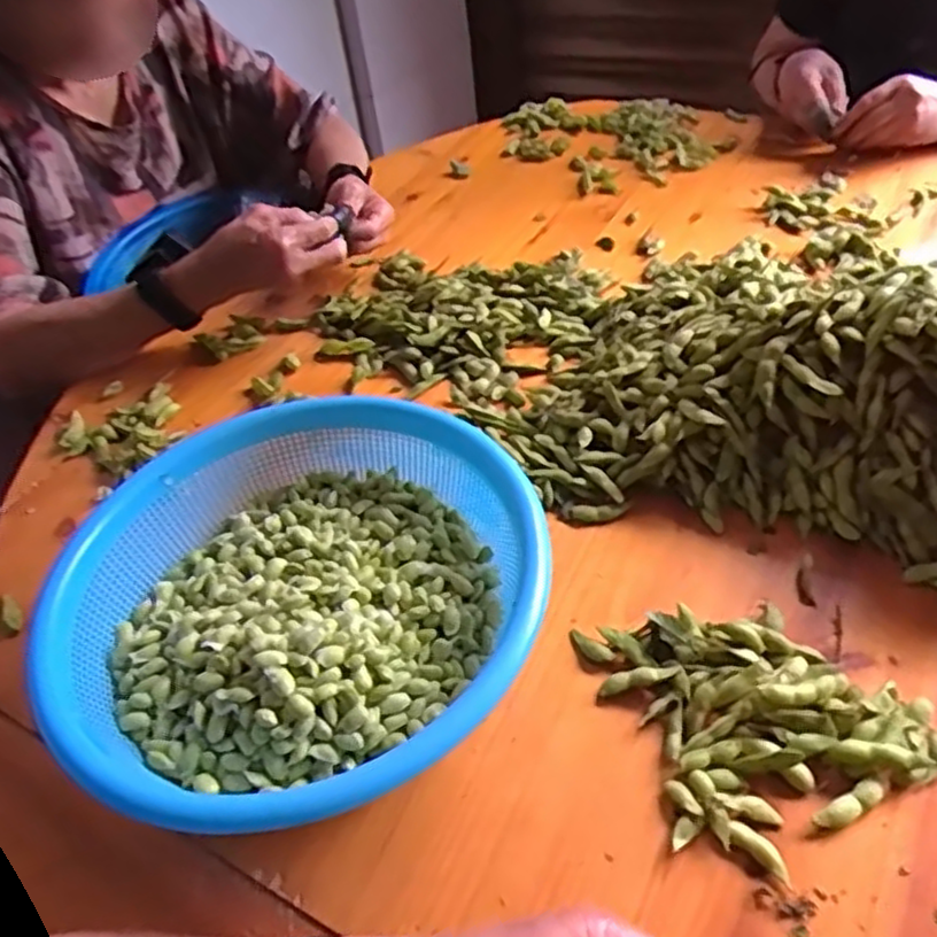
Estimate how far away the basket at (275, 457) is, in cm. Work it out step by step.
Endpoints: (32, 615), (544, 615)
Real size ~ 30.2 cm
Size in the image = 544 - 32 = 512 px
Focal length ~ 790 px
Distance from the camera = focal length * real size / size in the image = 790 * 30.2 / 512 = 46.6 cm
